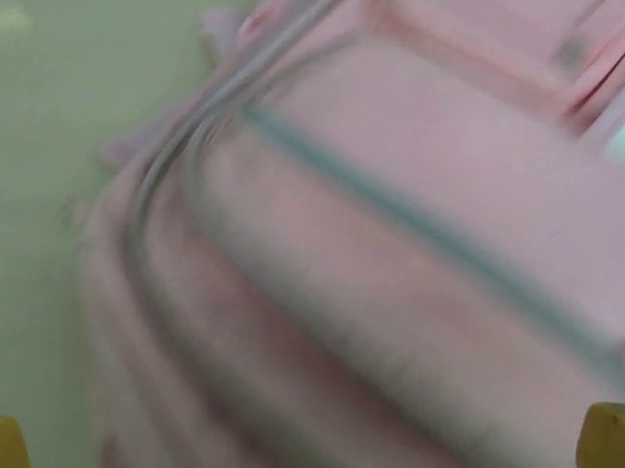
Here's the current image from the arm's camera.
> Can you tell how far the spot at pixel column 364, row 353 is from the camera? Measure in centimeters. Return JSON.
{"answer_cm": 16.5}
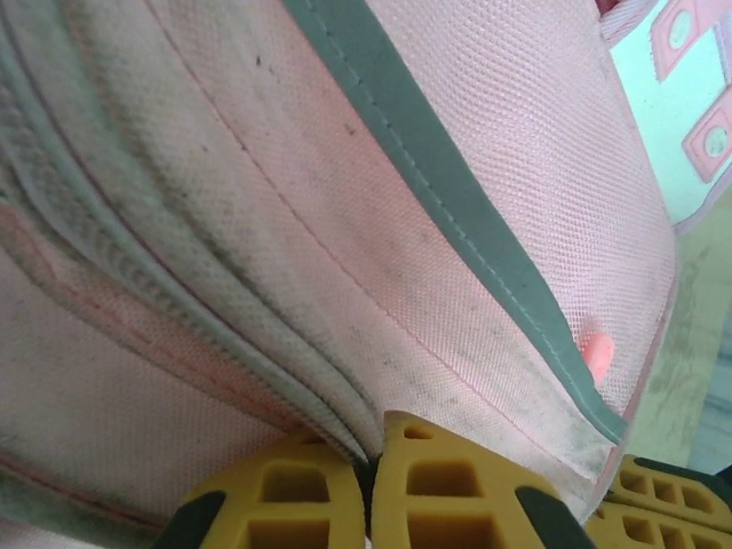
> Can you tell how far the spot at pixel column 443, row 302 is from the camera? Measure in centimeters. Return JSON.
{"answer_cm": 10.7}
